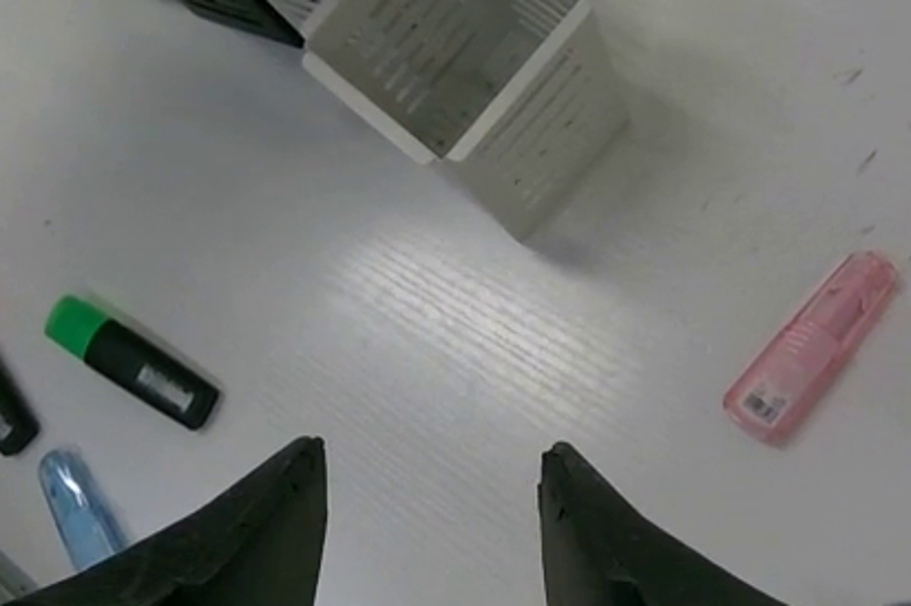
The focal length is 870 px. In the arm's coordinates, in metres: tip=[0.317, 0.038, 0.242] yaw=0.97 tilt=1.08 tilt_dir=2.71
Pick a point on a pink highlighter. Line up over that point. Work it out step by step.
Pink highlighter: at (777, 392)
Spot straight below the gripper: (613, 491)
Gap right in the picture ≈ 0.066 m
Gap up in the picture ≈ 0.037 m
Picture right, in the arm's axes = (cos(yaw), sin(yaw)) = (cos(0.97), sin(0.97)) = (0.565, 0.825)
Picture up, in the arm's axes = (-sin(yaw), cos(yaw)) = (-0.825, 0.565)
Move = gap right × picture right + gap up × picture up = 0.066 × (0.565, 0.825) + 0.037 × (-0.825, 0.565) = (0.007, 0.075) m
New position = tip + move = (0.317, 0.038) + (0.007, 0.075) = (0.324, 0.113) m
Length of the move = √(0.007² + 0.075²) = 0.075 m
Lined up before moving (within 0.02 m)? 0.075 ≥ 0.02, so no
